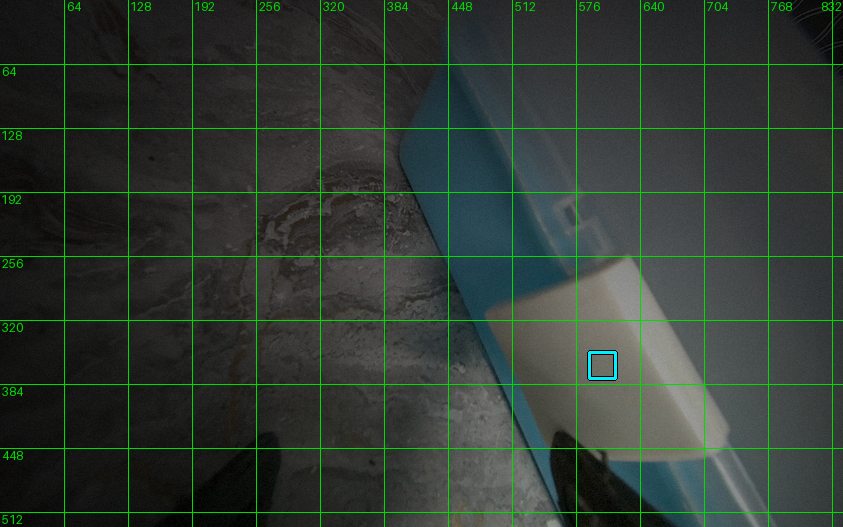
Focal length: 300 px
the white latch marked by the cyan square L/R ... Right.
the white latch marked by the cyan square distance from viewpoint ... 0.08 metres.
